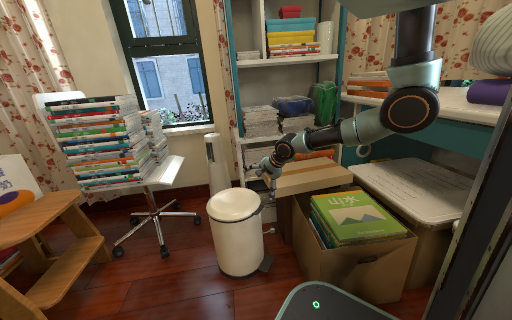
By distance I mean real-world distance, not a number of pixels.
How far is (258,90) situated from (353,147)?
0.684 meters

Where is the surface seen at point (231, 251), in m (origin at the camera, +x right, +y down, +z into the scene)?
(-0.108, 0.405, 0.882)

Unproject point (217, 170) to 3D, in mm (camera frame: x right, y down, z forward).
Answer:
(-266, 72, 1374)

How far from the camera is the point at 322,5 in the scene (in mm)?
1131

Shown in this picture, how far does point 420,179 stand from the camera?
0.947 metres

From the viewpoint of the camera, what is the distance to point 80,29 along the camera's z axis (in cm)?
115.3

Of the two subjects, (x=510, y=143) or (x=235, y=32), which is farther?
(x=235, y=32)

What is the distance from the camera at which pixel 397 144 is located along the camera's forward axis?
1.231 m

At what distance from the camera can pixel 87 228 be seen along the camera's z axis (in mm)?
1013

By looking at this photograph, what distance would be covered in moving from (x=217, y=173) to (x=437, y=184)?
1189 millimetres

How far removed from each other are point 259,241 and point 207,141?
2.336 ft

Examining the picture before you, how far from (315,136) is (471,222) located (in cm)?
36.0

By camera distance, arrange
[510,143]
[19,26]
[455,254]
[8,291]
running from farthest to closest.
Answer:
[19,26] > [8,291] > [455,254] > [510,143]

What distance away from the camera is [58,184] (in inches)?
53.77

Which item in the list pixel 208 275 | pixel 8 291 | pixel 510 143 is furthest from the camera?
pixel 208 275

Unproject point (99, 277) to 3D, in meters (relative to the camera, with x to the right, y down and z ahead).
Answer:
(-0.801, 0.601, 1.019)

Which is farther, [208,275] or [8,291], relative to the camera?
[208,275]

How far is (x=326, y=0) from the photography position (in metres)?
1.085

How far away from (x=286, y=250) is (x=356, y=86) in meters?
0.966

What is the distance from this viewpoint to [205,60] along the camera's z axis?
4.289 feet

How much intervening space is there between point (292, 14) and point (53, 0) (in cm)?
130.3

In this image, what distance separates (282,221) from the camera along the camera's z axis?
3.635 ft
